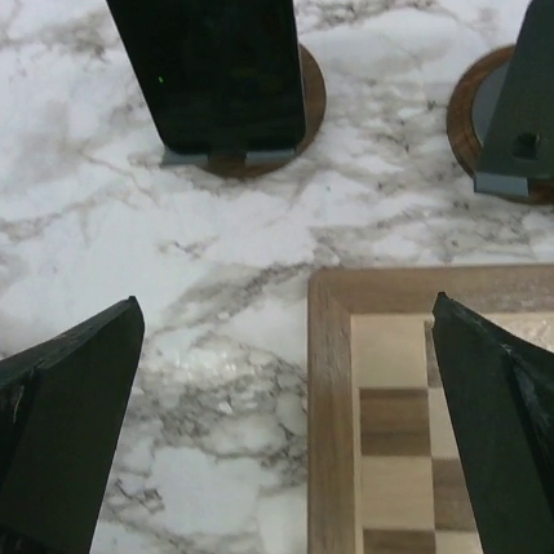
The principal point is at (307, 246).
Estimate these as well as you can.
Taking the camera as the origin, where is the phone? Express it as x, y, z in centimetres along x right, y down, z forward. (-4.1, -9.2, 19.5)
